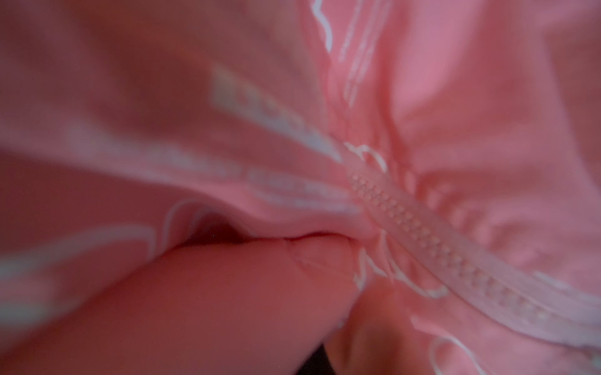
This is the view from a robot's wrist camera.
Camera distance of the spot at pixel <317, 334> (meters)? About 0.072 m.
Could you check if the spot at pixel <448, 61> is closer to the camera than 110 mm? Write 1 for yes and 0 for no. 1
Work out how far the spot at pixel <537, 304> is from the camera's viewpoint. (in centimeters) About 6.5 cm.
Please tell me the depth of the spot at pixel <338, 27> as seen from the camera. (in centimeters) The camera is 7.4 cm from the spot at pixel <338, 27>.
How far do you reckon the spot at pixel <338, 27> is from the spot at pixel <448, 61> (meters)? It's about 0.037 m.
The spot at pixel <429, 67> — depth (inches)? About 2.6 in from the camera.
